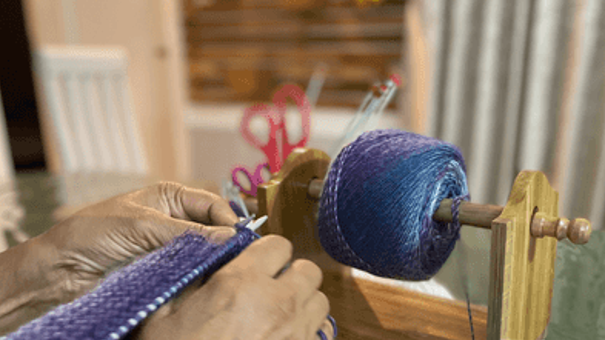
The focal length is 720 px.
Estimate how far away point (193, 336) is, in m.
0.371
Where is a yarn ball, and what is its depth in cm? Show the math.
Pixel: (391, 203)
Endpoints: (359, 268), (424, 136)
Size in pixels = √((424 - 359)² + (268 - 136)²) = 147 px
Real size ≈ 10.8 cm
Depth = focal length × real size / size in pixels = 720 × 10.8 / 147 = 52.9 cm
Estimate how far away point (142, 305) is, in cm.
37.5
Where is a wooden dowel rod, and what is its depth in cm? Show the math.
Pixel: (485, 217)
Endpoints: (248, 199), (590, 230)
Size in pixels = √((590 - 248)² + (230 - 199)²) = 343 px
Real size ≈ 23.2 cm
Depth = focal length × real size / size in pixels = 720 × 23.2 / 343 = 48.7 cm
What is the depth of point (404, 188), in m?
0.513
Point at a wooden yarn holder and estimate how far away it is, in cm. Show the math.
Pixel: (427, 316)
Endpoints: (264, 233), (547, 310)
Size in pixels = √((547 - 264)² + (310 - 233)²) = 293 px
Real size ≈ 21.3 cm
Depth = focal length × real size / size in pixels = 720 × 21.3 / 293 = 52.3 cm
